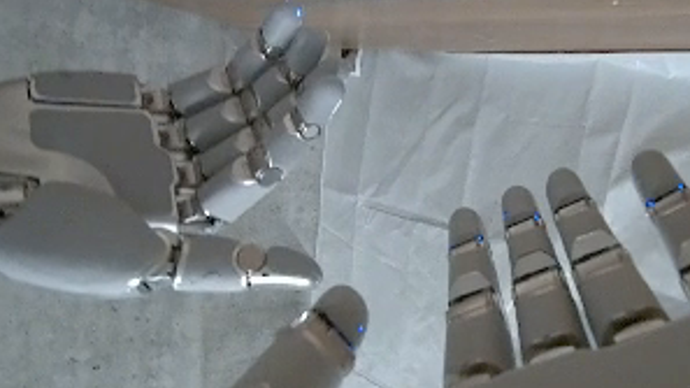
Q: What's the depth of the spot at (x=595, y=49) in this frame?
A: 58.7 centimeters.
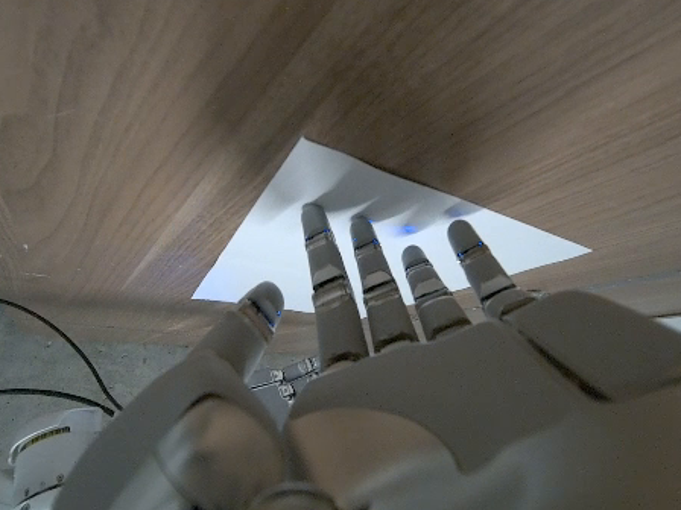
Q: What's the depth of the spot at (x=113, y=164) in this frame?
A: 11.6 centimeters.
